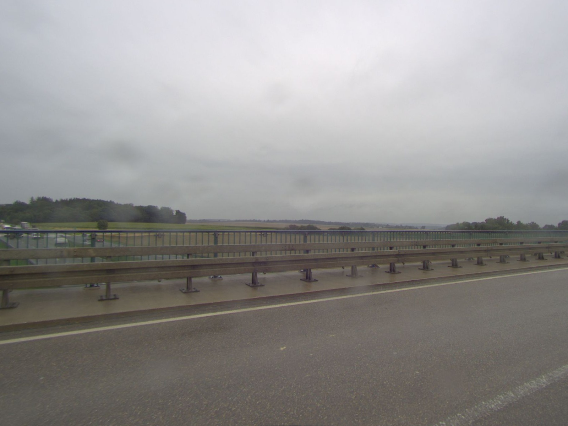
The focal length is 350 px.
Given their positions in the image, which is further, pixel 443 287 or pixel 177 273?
pixel 443 287

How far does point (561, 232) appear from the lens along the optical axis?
15818 mm

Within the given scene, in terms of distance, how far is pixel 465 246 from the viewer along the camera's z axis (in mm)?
10363

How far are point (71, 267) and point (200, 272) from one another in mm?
1948

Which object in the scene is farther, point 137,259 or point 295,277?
point 295,277

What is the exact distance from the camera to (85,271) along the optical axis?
5.53 metres

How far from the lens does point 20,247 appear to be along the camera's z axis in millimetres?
5355

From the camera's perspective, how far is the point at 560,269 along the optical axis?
32.9ft

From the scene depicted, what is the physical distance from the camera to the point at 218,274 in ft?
25.1

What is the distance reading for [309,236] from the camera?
29.2 feet

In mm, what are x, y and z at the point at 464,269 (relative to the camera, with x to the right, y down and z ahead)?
(4895, 1486, 9332)

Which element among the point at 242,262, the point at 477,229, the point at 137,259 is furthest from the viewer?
the point at 477,229

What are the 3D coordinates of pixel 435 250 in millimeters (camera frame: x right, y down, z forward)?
(4268, 1006, 9709)

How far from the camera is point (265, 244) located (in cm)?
724

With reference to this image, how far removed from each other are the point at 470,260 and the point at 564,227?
8.92 m

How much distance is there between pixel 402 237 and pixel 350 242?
117 inches

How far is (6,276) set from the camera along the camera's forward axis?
5.08 m

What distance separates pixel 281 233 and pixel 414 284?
3231 millimetres

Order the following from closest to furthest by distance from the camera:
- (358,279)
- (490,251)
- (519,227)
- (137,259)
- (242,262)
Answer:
(137,259) < (242,262) < (358,279) < (490,251) < (519,227)

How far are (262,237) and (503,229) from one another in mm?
10475

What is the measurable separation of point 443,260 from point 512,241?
8.97 feet

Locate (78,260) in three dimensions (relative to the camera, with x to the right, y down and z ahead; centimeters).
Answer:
(-370, 82, 641)

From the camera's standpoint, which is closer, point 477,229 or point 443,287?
point 443,287
